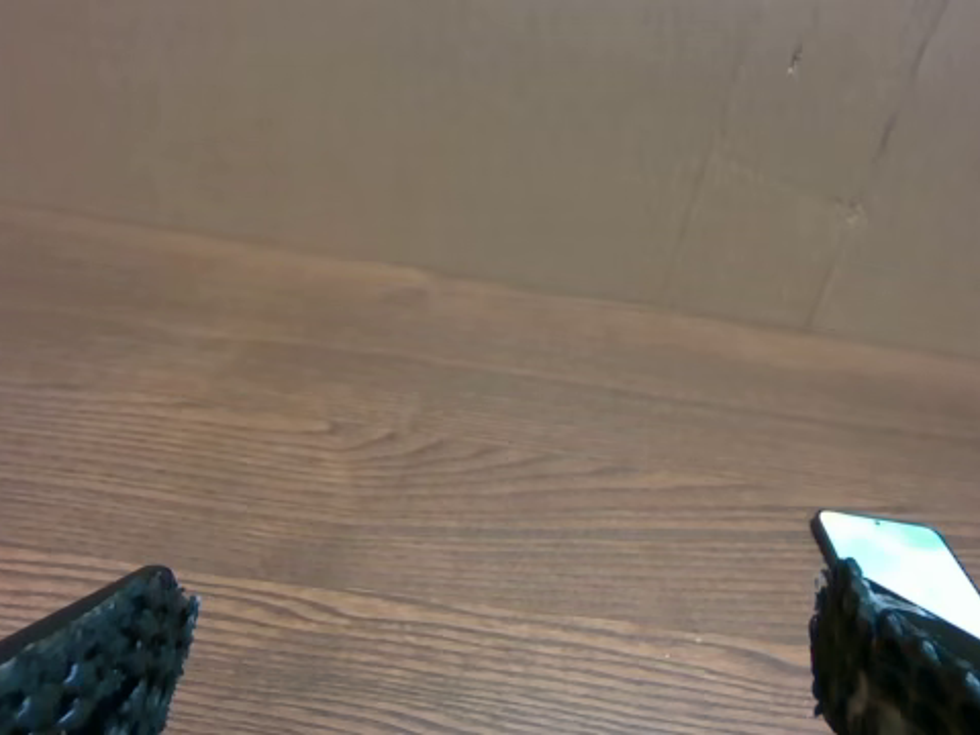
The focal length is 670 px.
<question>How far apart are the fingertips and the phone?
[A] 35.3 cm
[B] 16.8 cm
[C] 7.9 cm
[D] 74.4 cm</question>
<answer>[A]</answer>
